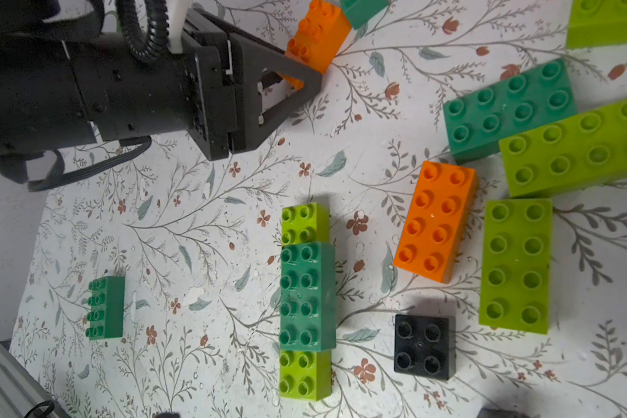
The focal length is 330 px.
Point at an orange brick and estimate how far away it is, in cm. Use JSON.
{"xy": [444, 191], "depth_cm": 19.6}
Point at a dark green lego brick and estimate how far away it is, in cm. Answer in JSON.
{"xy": [531, 100], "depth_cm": 17.9}
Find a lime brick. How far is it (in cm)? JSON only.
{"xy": [514, 288], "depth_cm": 17.0}
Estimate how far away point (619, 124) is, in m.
0.158
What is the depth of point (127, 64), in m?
0.192
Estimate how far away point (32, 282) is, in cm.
51.3
